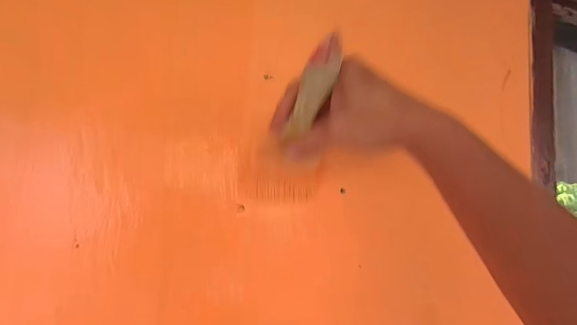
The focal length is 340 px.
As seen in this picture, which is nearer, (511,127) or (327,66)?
(327,66)

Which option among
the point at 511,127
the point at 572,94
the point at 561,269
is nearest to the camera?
the point at 561,269

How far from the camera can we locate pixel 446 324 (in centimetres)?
40.1

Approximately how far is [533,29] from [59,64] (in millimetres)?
606

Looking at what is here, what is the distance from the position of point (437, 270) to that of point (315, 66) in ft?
0.968

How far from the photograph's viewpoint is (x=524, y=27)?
494 millimetres

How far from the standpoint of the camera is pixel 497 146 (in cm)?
47.3

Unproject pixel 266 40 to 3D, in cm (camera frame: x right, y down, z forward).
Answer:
(-2.5, -13.6, 37.7)

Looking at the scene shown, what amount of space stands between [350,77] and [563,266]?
19.0cm

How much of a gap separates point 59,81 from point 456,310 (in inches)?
19.18

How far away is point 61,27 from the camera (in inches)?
12.47

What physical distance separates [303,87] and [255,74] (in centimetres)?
12.2

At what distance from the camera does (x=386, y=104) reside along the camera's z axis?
24.8 cm

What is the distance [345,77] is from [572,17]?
1.804ft

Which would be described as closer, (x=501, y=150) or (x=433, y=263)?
(x=433, y=263)

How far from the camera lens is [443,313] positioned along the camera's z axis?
40.1 centimetres

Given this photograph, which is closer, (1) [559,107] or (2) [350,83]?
(2) [350,83]

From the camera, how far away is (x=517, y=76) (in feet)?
1.561

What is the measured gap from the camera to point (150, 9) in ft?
1.151

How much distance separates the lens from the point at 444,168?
0.248m

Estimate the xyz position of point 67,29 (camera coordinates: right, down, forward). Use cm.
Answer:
(-20.8, -12.5, 31.9)

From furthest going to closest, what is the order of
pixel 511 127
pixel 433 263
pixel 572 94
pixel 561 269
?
pixel 572 94
pixel 511 127
pixel 433 263
pixel 561 269

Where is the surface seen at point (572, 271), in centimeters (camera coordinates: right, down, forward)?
(18.1, 6.9, 21.6)
